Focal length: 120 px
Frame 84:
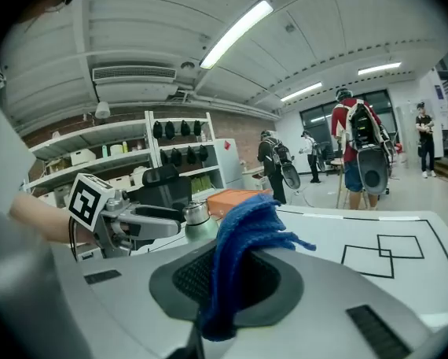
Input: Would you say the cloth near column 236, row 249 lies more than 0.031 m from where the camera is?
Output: Yes.
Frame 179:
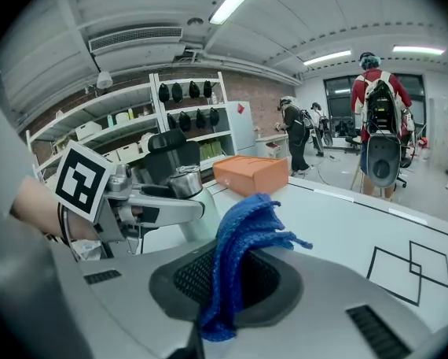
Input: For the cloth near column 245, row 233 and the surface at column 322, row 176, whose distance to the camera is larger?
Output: The surface at column 322, row 176.
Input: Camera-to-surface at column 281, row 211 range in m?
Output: 0.24 m.
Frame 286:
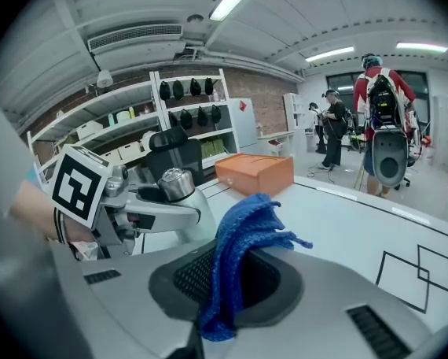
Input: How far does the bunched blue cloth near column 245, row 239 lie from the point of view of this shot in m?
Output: 0.08 m.
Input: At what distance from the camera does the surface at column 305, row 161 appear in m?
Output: 2.69 m.
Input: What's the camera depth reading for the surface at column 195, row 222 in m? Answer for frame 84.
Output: 0.22 m.
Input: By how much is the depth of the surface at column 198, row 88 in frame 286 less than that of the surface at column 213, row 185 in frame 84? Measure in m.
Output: 0.97 m.
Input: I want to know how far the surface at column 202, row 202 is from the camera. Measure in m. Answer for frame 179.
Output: 0.17 m.
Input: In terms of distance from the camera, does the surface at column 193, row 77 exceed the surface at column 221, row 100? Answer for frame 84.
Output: No.
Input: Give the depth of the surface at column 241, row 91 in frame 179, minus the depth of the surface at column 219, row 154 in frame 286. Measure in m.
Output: 0.51 m.
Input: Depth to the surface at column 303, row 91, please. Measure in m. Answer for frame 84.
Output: 2.36 m.
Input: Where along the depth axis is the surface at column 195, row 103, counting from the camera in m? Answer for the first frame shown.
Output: 2.35 m.
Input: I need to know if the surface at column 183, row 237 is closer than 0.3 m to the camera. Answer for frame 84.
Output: No.
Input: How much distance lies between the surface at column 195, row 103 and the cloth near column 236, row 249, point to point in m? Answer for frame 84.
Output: 2.93 m.
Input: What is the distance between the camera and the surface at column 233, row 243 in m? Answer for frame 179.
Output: 0.08 m.
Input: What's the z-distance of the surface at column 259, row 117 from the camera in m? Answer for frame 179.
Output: 2.93 m.
